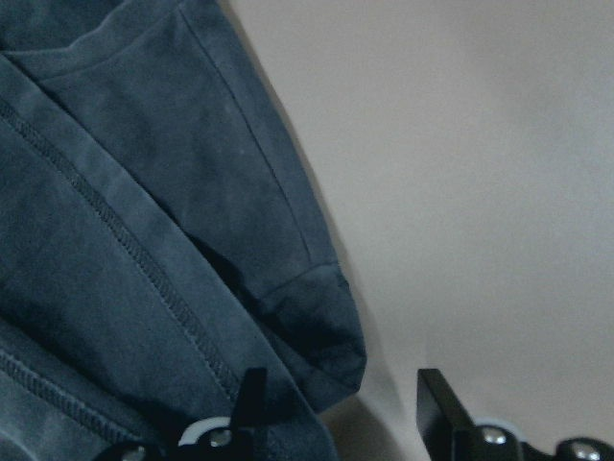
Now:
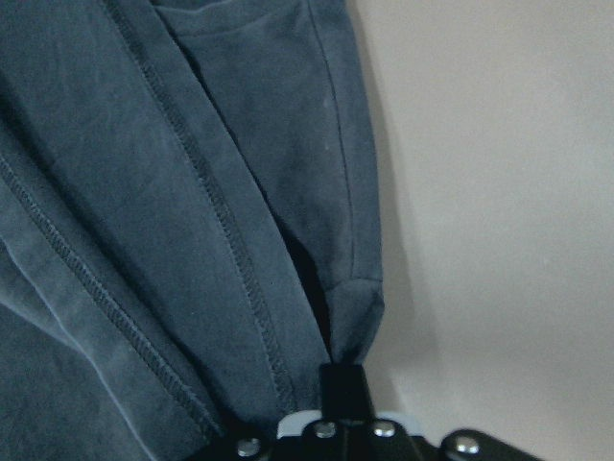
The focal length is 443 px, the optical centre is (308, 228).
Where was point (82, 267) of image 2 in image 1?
out of view
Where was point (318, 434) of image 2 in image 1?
on the gripper
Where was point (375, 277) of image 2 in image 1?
moved
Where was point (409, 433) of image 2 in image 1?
on the gripper
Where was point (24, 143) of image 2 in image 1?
out of view
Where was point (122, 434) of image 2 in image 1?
out of view
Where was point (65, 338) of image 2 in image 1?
out of view
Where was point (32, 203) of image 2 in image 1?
out of view
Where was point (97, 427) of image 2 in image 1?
out of view
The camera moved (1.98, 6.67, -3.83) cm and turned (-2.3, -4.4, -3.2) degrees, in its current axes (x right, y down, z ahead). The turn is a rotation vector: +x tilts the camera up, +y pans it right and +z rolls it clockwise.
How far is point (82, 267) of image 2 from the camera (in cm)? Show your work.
Match in image 1: out of view, so can't triangulate
Estimated depth ~ 18.5 cm
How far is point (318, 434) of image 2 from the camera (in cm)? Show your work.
Match in image 1: it moves with the camera, so can't triangulate
Estimated depth ~ 11.0 cm
